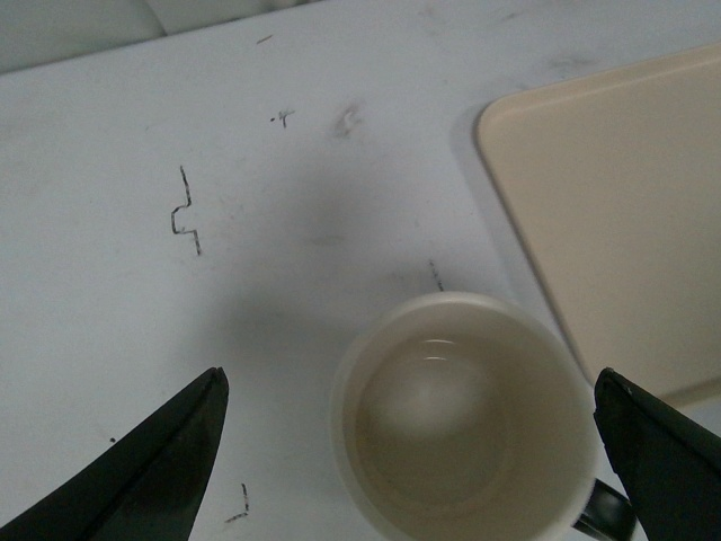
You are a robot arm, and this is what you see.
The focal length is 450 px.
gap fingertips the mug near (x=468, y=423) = 15.2 cm
